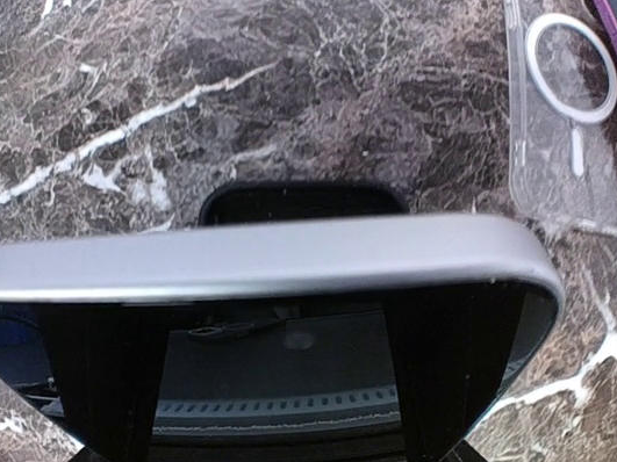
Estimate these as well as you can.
Operator: Along the viewing direction, how far away is the surface at (0,182)?
Robot: 153 millimeters
Operator: Depth of the surface at (523,219) from the viewer?
Robot: 147 millimeters
Operator: Give the depth of the surface at (302,129) relative to the camera.
Robot: 151 millimeters
Operator: How far off is the surface at (54,177) from whoever took this picture?
Robot: 152 millimeters
Operator: What's the distance from my viewpoint to the surface at (454,40)?
Robot: 151 millimeters
Operator: camera to the surface at (74,6) distance pls
Robot: 156 millimeters
Operator: is the camera less than 200 millimeters away from the surface at (431,59)
Robot: yes
